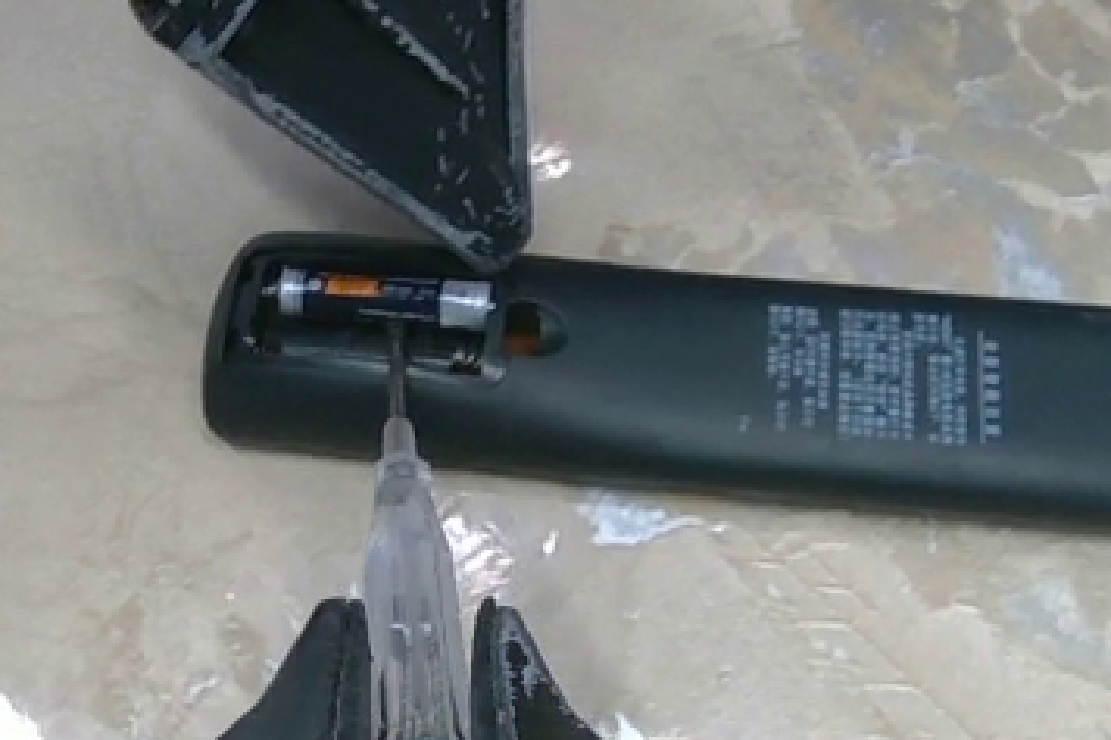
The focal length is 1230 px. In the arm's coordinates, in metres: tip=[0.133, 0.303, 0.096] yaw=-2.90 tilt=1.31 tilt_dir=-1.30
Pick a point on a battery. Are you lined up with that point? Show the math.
Battery: pixel (304, 295)
Spot straight below the gripper: (425, 634)
Gap right in the picture ≈ -0.030 m
Gap up in the picture ≈ 0.090 m
Picture right, in the arm's axes = (cos(yaw), sin(yaw)) = (cos(-2.90), sin(-2.90)) = (-0.971, -0.239)
Picture up, in the arm's axes = (-sin(yaw), cos(yaw)) = (0.239, -0.971)
Move = gap right × picture right + gap up × picture up = -0.030 × (-0.971, -0.239) + 0.090 × (0.239, -0.971) = (0.051, -0.080) m
Target = tip + move = (0.133, 0.303) + (0.051, -0.080) = (0.184, 0.223) m
Length of the move = √(0.051² + (-0.080)²) = 0.095 m
Lined up (within 0.02 m)? 0.095 ≥ 0.02, so no
